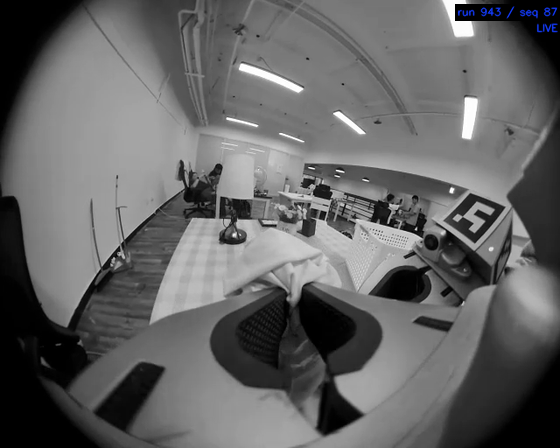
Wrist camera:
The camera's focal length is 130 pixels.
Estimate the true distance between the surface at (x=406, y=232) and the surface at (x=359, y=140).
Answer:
roughly 4.98 meters
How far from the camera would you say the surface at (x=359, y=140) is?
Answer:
I'd estimate 4.05 meters.
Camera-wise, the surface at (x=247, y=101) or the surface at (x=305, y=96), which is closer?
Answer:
Going with the surface at (x=305, y=96).
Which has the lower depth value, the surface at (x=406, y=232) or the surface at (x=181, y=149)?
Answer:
The surface at (x=406, y=232) is closer to the camera.
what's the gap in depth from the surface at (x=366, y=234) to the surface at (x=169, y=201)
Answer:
About 2.24 meters.
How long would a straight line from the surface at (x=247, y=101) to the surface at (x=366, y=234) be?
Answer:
Straight line: 5.40 meters.
